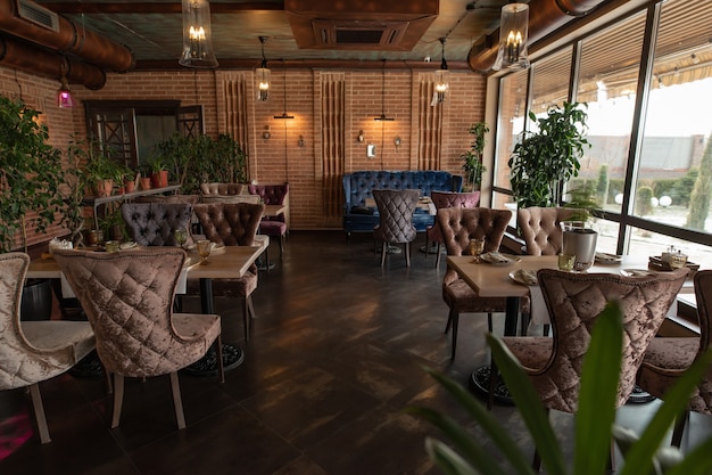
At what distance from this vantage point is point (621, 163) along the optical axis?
4336 mm

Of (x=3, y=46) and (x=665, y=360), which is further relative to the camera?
(x=3, y=46)

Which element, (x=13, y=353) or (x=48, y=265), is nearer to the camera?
(x=13, y=353)

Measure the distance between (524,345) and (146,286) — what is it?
1933 millimetres

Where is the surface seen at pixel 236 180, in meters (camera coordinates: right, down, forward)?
(-2.15, -1.02, 7.94)

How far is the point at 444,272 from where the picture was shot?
551cm

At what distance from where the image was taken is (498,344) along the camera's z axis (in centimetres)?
74

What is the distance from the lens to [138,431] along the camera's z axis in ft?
7.86

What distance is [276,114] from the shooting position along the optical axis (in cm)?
803

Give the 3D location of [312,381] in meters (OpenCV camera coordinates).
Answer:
(-0.29, 0.95, 2.93)

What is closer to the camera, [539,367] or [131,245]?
[539,367]

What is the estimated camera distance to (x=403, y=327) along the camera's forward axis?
3.82 meters

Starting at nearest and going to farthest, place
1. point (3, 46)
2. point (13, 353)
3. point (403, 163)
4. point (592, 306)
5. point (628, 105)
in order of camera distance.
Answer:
point (592, 306) < point (13, 353) < point (628, 105) < point (3, 46) < point (403, 163)

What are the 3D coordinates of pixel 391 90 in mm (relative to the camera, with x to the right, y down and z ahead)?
(640, -2623, 7930)

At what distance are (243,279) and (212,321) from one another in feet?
2.70

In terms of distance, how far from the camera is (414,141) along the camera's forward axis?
8.11 metres

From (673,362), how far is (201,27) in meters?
3.60

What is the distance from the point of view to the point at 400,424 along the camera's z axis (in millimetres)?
2455

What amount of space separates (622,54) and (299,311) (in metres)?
4.06

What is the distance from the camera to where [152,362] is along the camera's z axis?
7.41 ft

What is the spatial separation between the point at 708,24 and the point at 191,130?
7.34m

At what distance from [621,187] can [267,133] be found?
18.9 ft

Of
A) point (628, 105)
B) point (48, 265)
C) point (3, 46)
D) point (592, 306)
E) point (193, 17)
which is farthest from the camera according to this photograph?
point (3, 46)
